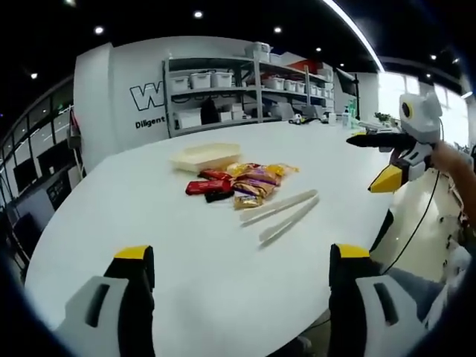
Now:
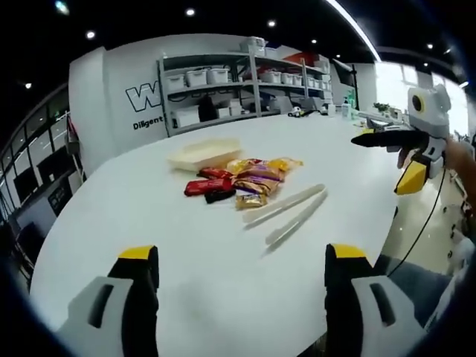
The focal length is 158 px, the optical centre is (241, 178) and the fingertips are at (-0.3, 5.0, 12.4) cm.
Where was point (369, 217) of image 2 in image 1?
[359, 221]
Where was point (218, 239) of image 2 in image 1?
[215, 235]
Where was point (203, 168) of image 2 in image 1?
[204, 169]
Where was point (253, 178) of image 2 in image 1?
[251, 181]
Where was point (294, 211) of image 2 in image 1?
[287, 213]
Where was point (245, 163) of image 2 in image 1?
[244, 167]
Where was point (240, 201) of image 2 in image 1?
[238, 201]
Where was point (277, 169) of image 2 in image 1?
[274, 174]
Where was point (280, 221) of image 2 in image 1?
[274, 221]
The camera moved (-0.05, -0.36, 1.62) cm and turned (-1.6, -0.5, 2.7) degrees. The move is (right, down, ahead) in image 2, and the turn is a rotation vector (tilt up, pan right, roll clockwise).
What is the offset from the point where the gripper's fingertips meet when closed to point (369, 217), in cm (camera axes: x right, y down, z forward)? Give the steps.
Match in image 1: (359, 221)
Lens distortion: too large to triangulate
Depth by eye: about 15.5 cm
Right of the camera: about 17.3 cm
Down from the camera: about 5.3 cm
From the fingertips = (right, down, depth) - fingertips = (17.3, 5.3, 15.5) - (-0.3, 5.0, 12.4) = (17.6, 0.3, 3.1) cm
Between the fingers? no
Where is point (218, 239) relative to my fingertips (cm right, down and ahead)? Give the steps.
Match in image 1: (215, 235)
Lens distortion: small
Corrected for the turn = (215, 235) rotated by (1.6, 0.5, -2.7) degrees = (219, 231)
Parallax in y = 231 - 239 = -8 px, too small to triangulate
Depth by eye: about 17.2 cm
Right of the camera: about -2.7 cm
Down from the camera: about 7.0 cm
From the fingertips = (right, down, depth) - fingertips = (-2.7, 7.0, 17.2) - (-0.3, 5.0, 12.4) = (-2.4, 2.0, 4.8) cm
Between the fingers? no
